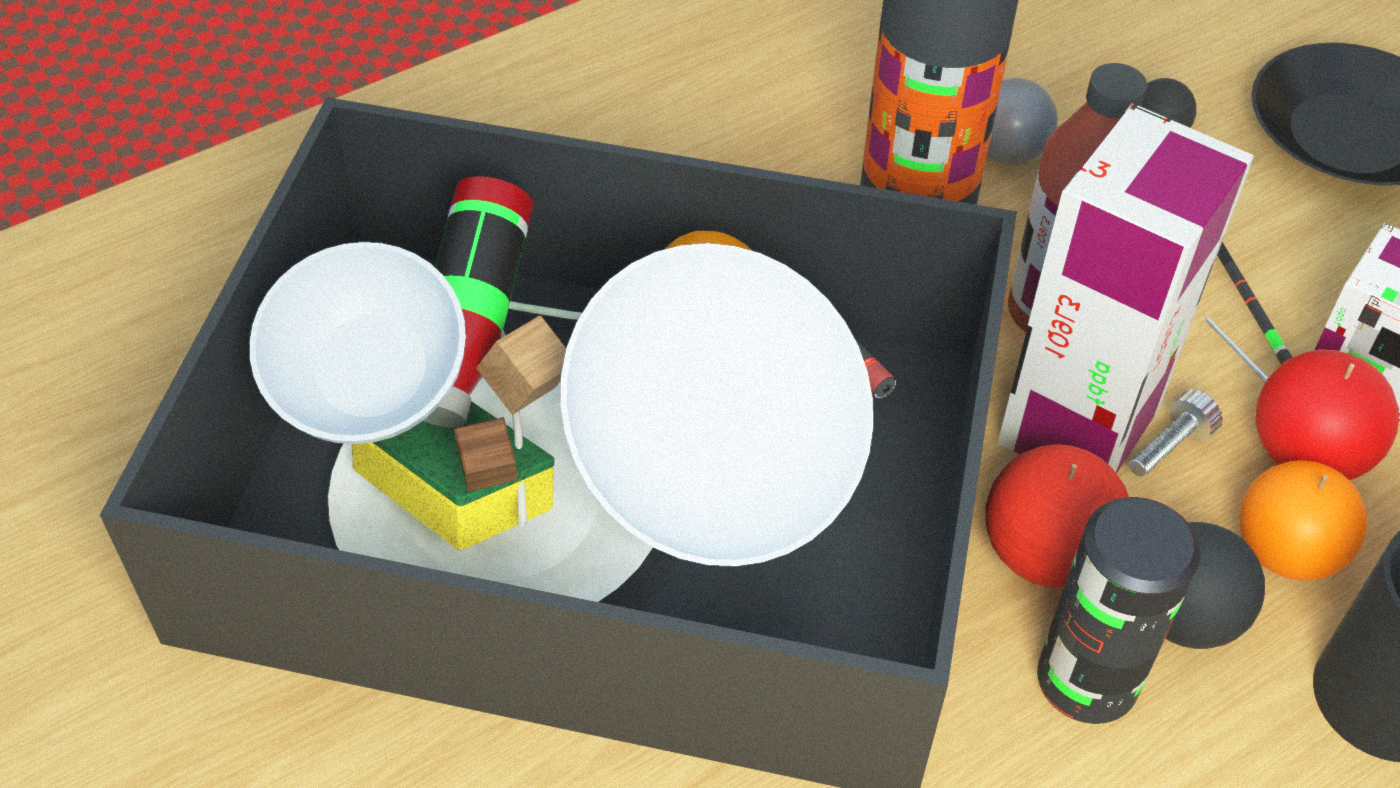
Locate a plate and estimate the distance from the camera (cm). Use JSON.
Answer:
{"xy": [1334, 109], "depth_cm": 114.2}

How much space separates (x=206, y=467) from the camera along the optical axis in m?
0.874

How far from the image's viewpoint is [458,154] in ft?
3.169

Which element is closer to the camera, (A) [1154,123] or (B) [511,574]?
(A) [1154,123]

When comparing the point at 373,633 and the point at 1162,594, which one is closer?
the point at 1162,594

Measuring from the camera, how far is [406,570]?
764 millimetres

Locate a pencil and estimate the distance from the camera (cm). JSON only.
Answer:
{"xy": [1253, 305], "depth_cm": 102.5}

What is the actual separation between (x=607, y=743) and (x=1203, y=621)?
30.7 cm

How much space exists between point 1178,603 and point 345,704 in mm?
417

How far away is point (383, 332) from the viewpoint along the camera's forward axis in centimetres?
88.3

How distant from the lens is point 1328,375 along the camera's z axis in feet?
2.986

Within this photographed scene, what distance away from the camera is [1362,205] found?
1.090 metres

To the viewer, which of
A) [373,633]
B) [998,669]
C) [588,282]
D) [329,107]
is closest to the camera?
[373,633]

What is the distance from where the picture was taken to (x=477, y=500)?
2.791 ft

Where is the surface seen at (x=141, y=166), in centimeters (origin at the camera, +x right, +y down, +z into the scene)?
(-68.8, -28.0, 205.0)

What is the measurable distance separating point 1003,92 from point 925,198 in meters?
0.190

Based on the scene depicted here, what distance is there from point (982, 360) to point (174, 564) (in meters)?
0.412

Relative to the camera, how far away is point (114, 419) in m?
0.966

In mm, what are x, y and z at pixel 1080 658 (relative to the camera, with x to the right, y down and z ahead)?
(185, 129, 809)
